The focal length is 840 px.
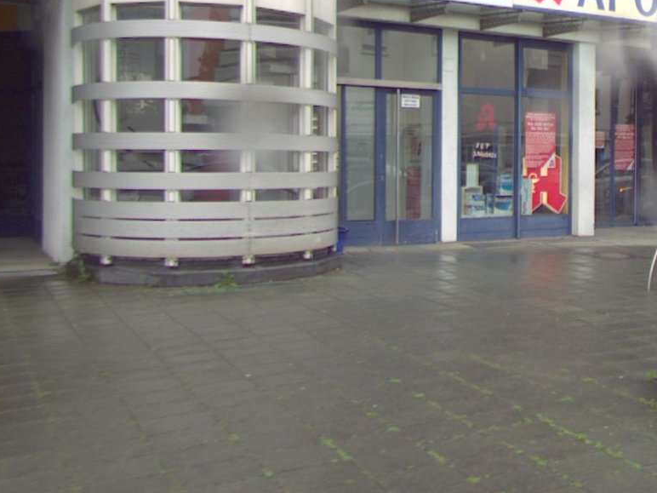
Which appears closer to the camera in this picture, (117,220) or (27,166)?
(117,220)

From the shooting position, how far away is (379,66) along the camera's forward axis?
1330 centimetres

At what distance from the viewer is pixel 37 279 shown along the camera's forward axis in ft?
29.8

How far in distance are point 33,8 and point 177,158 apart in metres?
4.98

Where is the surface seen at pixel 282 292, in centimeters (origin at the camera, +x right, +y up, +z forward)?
(-40, -41, 827)

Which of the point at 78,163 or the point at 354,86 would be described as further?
the point at 354,86

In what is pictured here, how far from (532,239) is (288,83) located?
203 inches

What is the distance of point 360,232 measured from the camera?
1173 centimetres

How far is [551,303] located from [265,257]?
302cm

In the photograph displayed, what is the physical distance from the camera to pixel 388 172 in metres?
13.5

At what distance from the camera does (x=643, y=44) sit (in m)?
13.5

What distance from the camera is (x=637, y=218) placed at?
50.8 ft

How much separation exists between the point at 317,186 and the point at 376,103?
1890mm

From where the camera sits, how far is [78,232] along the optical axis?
948 cm

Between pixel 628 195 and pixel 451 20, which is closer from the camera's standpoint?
pixel 451 20

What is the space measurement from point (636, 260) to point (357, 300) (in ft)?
14.6

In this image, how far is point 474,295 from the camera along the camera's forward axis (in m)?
7.94

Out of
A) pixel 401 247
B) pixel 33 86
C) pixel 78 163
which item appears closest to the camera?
pixel 78 163

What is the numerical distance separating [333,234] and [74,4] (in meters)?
3.59

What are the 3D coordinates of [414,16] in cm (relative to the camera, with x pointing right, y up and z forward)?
(118, 307, 1150)

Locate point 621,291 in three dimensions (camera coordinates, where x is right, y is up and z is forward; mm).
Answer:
(2911, -446, 8128)

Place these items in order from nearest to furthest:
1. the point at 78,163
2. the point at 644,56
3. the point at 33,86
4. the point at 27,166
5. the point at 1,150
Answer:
1. the point at 78,163
2. the point at 33,86
3. the point at 27,166
4. the point at 644,56
5. the point at 1,150

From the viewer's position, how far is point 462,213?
40.9ft
